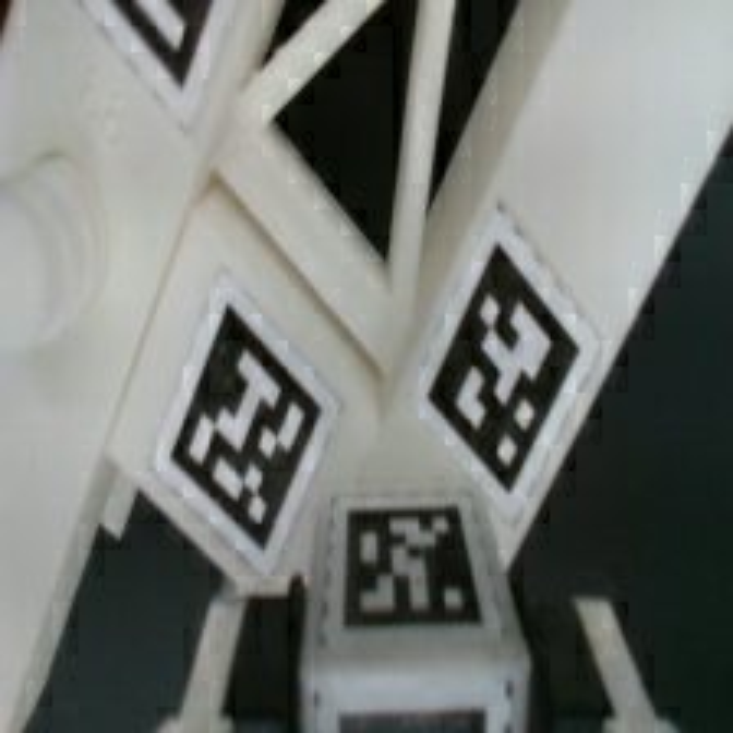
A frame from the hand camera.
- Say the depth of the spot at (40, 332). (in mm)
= 79
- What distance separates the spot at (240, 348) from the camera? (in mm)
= 93
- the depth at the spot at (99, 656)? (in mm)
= 199
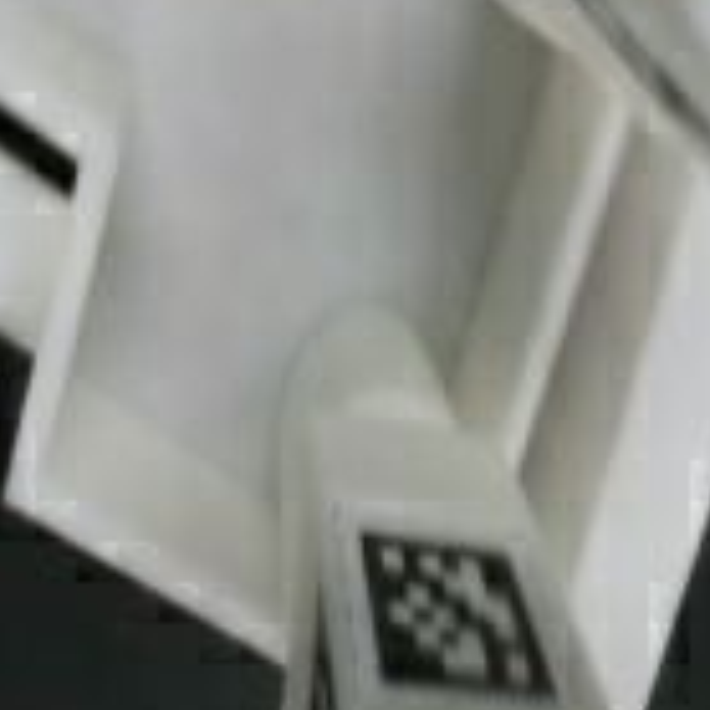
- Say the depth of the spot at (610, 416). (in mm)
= 138
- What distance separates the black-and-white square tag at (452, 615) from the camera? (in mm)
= 94
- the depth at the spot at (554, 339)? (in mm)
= 137
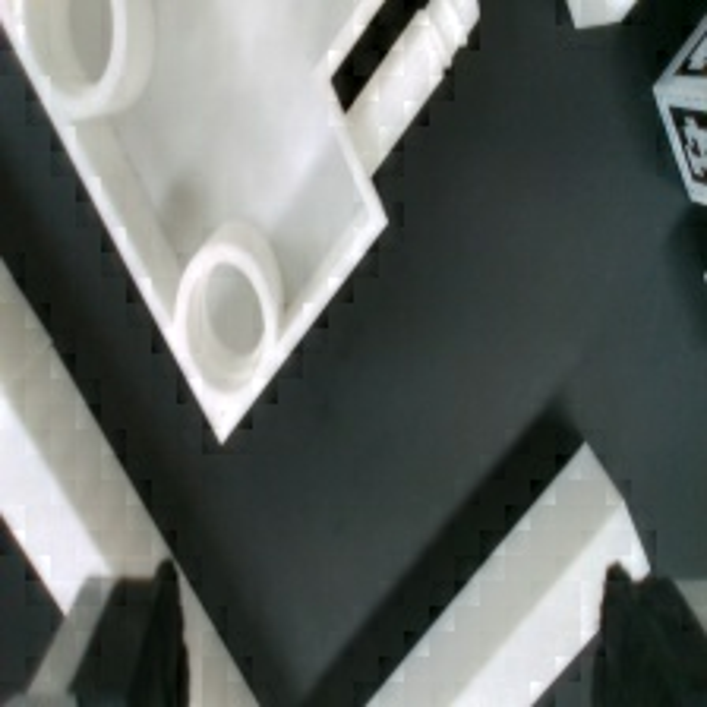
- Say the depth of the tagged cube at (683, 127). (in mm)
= 173
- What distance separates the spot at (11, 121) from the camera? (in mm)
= 176
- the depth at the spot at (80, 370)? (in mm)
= 194
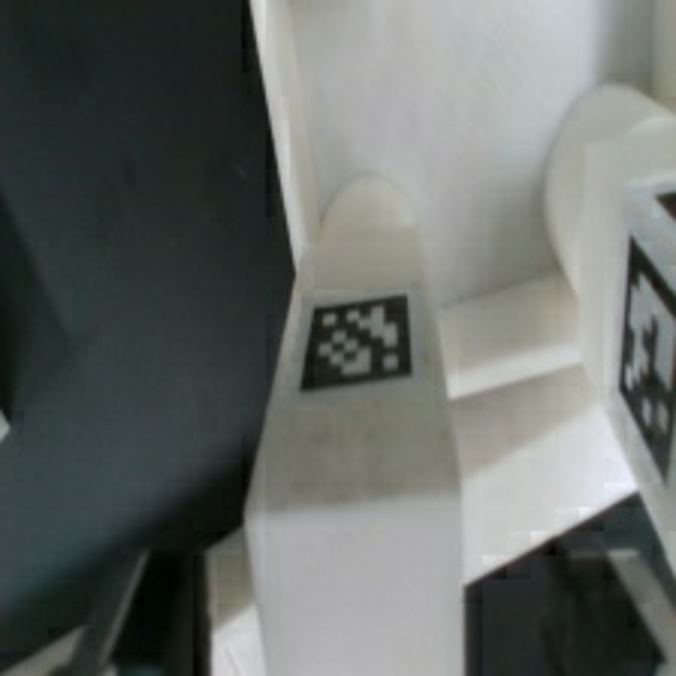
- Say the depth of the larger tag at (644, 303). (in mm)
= 98
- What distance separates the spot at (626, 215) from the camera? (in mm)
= 103
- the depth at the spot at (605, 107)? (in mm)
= 131
